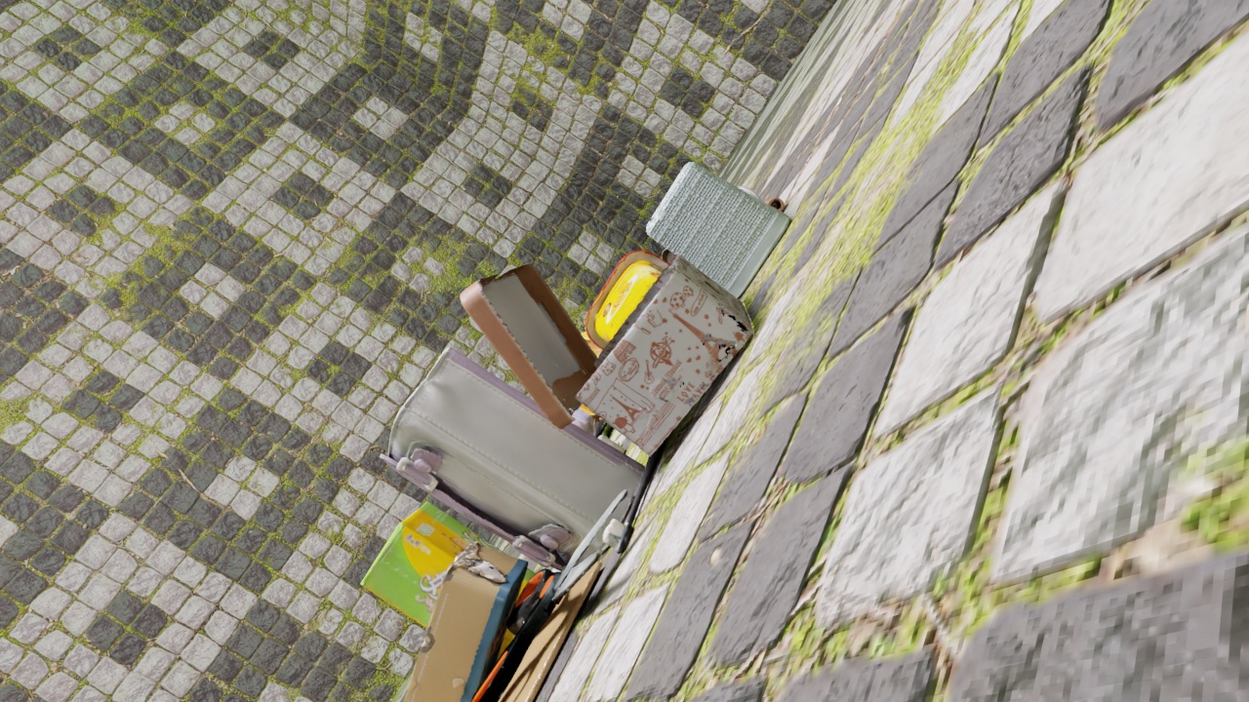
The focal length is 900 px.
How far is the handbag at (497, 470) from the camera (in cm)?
76.1
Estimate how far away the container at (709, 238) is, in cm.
86.8
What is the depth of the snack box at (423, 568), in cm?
91.8
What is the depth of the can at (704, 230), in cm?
103.2
